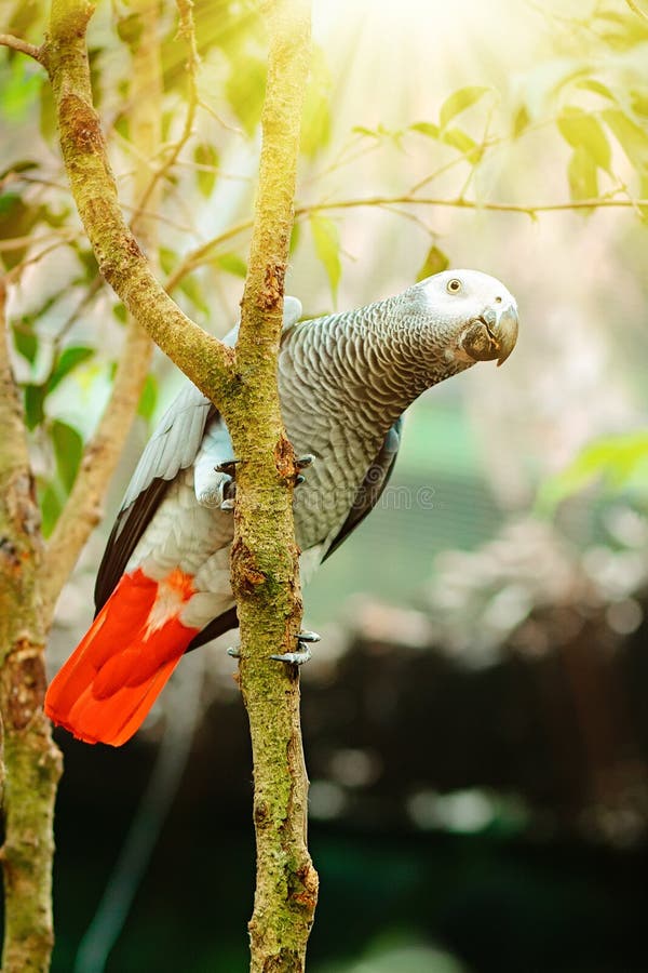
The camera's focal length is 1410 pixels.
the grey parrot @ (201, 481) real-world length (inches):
12.2
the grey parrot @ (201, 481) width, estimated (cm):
11.0
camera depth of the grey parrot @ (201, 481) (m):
0.673
